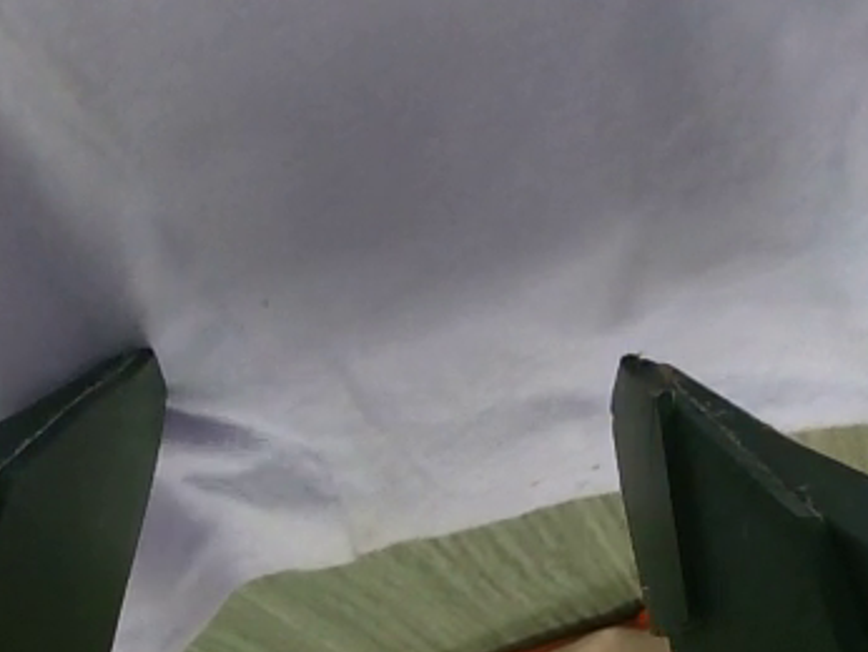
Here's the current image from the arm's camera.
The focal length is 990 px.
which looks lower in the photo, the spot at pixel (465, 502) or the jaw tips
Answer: the spot at pixel (465, 502)
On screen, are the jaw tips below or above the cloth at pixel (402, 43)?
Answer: below
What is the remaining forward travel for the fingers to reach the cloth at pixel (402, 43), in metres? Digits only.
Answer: 0.012
